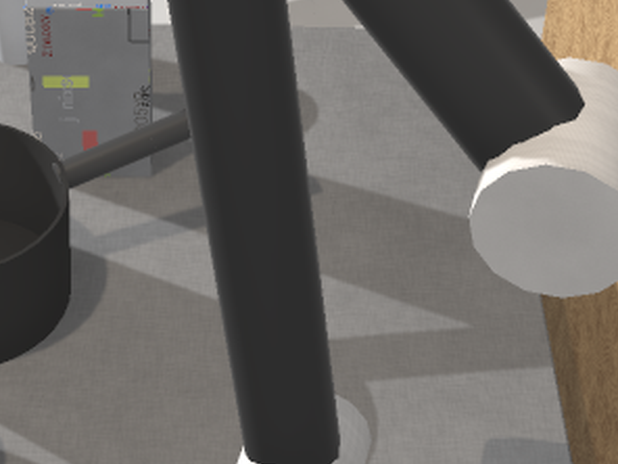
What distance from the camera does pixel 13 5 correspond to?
1.394 meters

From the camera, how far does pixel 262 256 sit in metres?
0.845

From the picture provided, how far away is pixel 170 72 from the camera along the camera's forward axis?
4.743 ft

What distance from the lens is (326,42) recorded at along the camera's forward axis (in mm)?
1489

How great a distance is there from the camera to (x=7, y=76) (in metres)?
1.430

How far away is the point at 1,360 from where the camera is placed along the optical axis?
117.6 cm

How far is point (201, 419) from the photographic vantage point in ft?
3.770

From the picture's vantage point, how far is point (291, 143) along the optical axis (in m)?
0.816

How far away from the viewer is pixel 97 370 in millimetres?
1178
